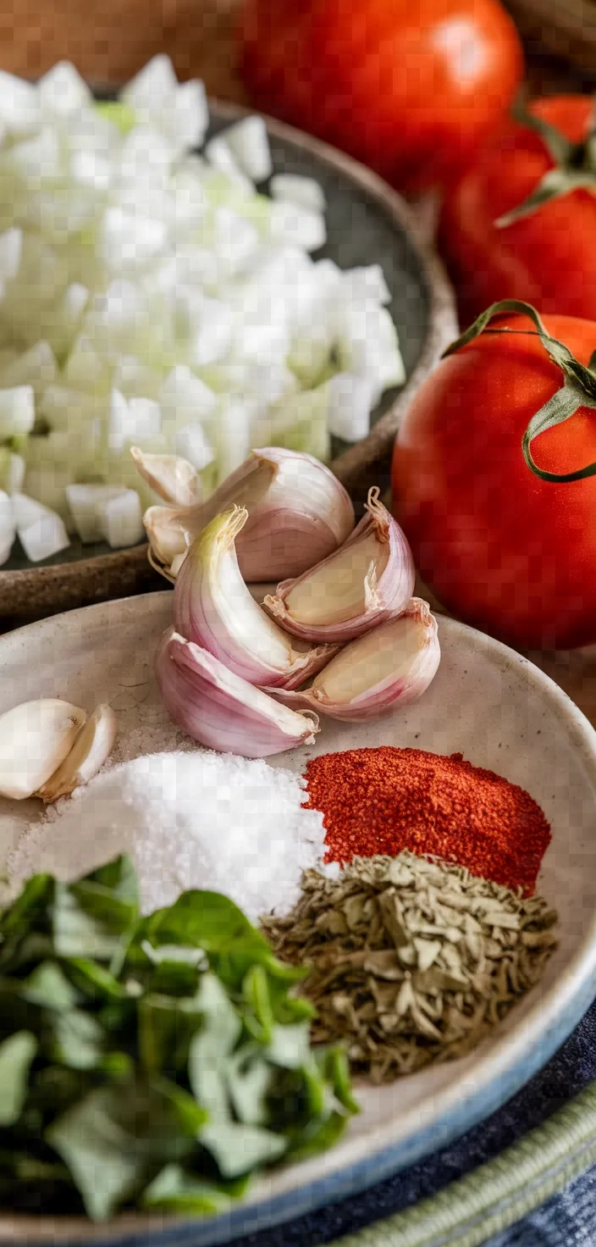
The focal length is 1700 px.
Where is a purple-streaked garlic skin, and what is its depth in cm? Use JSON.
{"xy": [234, 604], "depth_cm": 27.6}
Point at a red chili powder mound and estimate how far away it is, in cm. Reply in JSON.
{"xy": [427, 813], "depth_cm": 26.0}
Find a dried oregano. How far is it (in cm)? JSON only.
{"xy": [411, 956], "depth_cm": 23.7}
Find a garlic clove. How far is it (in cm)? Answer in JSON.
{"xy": [272, 522], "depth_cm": 28.8}
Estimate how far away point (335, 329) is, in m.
0.335
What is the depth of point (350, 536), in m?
0.291
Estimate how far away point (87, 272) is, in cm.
32.4
